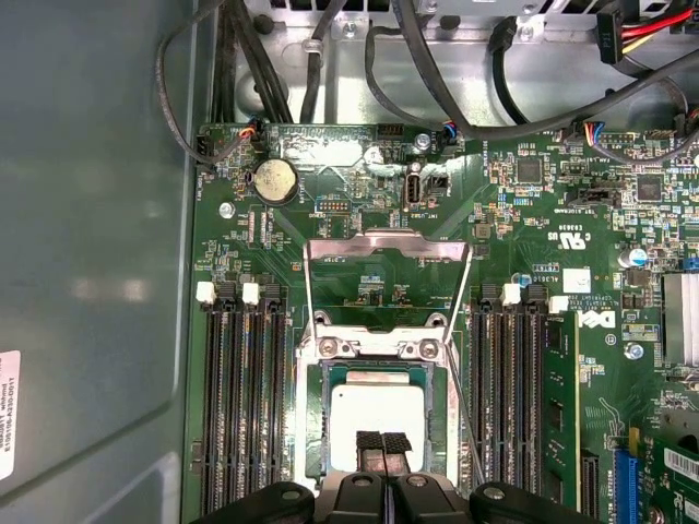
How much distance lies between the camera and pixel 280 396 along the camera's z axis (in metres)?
0.20

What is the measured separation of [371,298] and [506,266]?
66 mm

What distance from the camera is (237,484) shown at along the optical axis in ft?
0.65

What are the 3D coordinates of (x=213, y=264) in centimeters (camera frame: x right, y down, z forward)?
(-6.6, -0.2, 20.8)

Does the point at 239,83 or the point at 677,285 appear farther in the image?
the point at 239,83

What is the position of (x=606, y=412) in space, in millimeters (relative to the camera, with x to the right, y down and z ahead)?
(121, 68, 200)

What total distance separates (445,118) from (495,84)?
2.9 centimetres

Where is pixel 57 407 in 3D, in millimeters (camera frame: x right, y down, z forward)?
(-82, 39, 120)

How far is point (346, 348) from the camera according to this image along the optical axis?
0.653 feet

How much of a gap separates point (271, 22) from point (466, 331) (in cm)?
19.0

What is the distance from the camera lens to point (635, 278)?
0.659ft

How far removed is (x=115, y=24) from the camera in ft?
0.48

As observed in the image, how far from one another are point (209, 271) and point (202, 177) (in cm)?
4.7

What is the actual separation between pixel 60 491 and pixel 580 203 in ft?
0.75

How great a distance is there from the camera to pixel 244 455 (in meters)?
0.20

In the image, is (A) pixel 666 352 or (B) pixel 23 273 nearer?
(B) pixel 23 273

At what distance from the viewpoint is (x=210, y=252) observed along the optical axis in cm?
20.9

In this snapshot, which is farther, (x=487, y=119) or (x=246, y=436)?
(x=487, y=119)

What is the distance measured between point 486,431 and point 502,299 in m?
0.06

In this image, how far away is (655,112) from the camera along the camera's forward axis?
0.733 feet

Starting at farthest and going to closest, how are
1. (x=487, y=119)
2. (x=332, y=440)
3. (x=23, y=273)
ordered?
(x=487, y=119)
(x=332, y=440)
(x=23, y=273)

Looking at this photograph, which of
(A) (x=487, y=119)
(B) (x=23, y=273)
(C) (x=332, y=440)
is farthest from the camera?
(A) (x=487, y=119)

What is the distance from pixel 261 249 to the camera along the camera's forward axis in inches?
8.21
